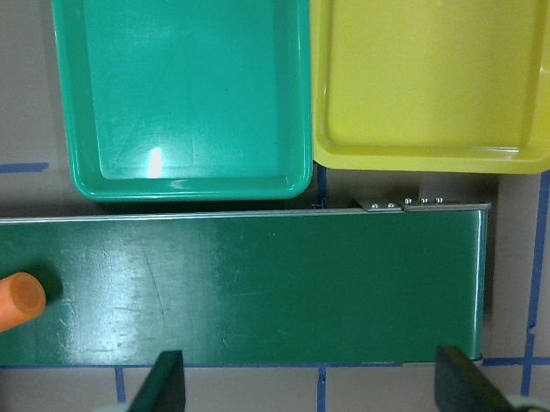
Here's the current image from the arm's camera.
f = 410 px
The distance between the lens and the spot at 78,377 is 50.0 centimetres.
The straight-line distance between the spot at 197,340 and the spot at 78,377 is 20.0 centimetres.
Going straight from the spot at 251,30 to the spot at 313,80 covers 8.4 centimetres.
